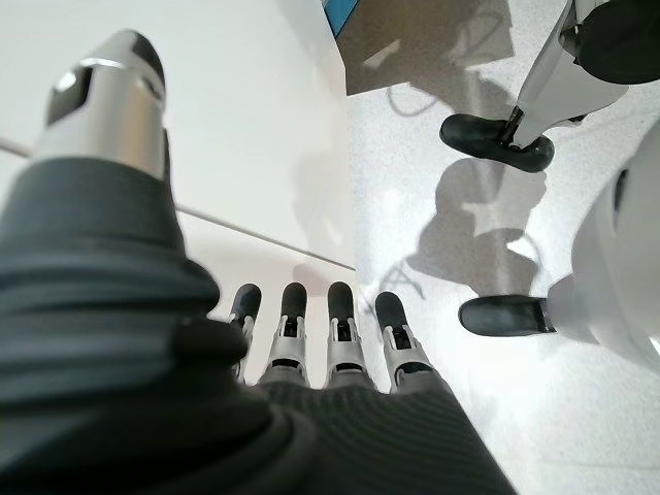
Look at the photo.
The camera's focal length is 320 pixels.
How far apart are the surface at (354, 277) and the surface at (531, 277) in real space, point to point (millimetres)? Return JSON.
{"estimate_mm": 303}

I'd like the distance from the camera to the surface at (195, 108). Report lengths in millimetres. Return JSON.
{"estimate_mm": 200}

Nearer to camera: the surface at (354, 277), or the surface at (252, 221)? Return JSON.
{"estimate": "surface at (252, 221)"}

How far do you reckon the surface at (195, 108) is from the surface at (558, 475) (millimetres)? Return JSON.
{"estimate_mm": 697}

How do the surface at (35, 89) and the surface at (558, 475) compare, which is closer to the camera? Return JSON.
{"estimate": "surface at (35, 89)"}

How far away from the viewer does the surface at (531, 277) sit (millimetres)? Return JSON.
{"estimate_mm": 564}

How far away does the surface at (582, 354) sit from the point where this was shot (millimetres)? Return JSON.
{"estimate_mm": 535}

